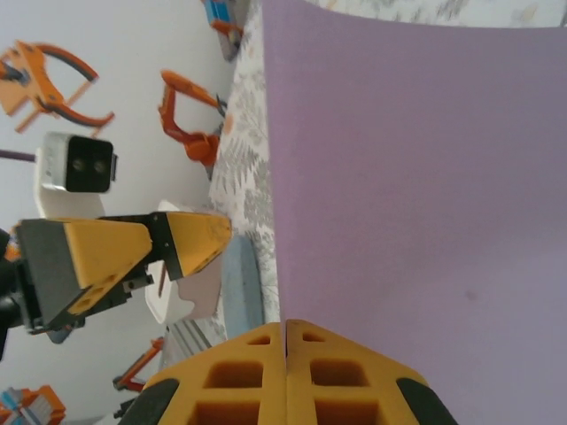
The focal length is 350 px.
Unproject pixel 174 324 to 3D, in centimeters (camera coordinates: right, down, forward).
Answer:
(-23.6, 24.1, 74.4)

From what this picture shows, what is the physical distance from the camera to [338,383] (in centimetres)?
7.4

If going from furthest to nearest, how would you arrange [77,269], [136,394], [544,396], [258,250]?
[136,394] > [258,250] > [544,396] > [77,269]

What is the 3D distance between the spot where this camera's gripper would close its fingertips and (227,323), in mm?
416

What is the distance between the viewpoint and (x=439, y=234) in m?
0.212

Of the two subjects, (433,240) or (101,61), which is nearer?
(433,240)

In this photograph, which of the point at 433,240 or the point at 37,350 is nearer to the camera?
the point at 433,240

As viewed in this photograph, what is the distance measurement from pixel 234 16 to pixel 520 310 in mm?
703

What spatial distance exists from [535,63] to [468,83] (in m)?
0.044

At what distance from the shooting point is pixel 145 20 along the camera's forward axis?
1.997 feet

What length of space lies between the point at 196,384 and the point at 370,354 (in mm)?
35

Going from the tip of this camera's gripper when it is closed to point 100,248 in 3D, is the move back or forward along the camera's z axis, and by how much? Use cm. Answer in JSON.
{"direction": "forward", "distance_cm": 9.0}

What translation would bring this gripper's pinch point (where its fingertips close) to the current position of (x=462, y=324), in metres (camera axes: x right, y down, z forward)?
(0.104, 0.032, 0.109)

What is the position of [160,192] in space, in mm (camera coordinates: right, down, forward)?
(-248, -39, 699)

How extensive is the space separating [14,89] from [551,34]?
0.672 metres

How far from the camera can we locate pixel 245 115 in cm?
58.4

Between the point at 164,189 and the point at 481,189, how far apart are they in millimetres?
606

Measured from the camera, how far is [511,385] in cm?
20.0

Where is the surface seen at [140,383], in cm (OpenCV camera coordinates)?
(-32.2, 38.6, 77.6)

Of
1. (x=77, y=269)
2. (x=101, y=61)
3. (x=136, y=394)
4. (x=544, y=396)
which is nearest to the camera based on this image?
(x=77, y=269)

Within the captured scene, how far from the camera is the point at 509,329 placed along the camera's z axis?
0.667 ft

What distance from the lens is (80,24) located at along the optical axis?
1.835ft

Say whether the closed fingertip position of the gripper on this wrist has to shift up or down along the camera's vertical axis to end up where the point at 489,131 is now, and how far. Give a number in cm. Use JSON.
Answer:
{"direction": "up", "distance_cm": 8.6}

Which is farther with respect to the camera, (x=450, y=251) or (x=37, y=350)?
(x=37, y=350)

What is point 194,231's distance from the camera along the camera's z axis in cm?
29.2

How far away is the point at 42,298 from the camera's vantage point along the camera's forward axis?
187 mm
